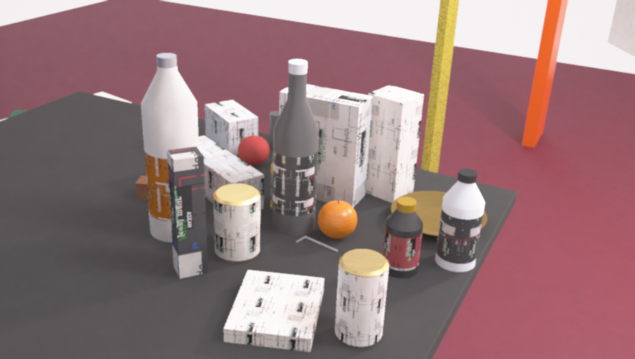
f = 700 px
Q: Let me check the distance from the bottle at column 460, row 224 to the box at column 229, row 124.
A: Straight line: 58.7 cm.
Q: Could you work out the distance between point column 451, row 224 and point column 334, row 206?
A: I get 20.3 cm.
Q: i need the depth for point column 323, row 293
A: Maybe 107.1 cm.
